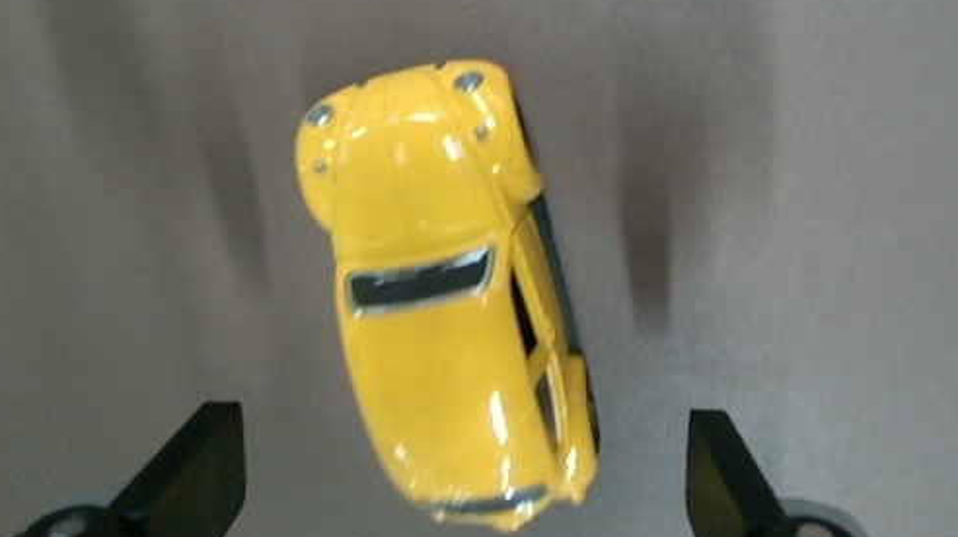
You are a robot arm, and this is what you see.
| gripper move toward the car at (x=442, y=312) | Left by 0.3 cm, then up by 3.6 cm, then back by 1.6 cm |
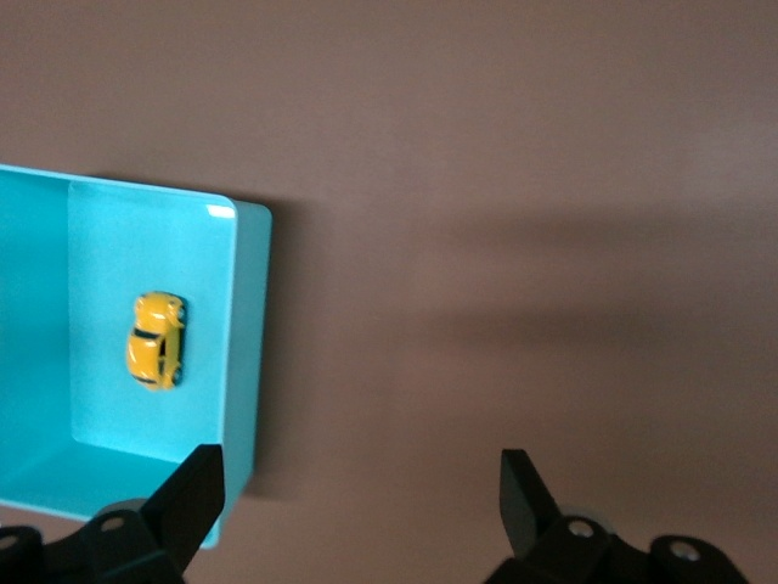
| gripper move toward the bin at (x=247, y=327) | Left by 12.6 cm, then up by 0.9 cm, then forward by 27.7 cm |
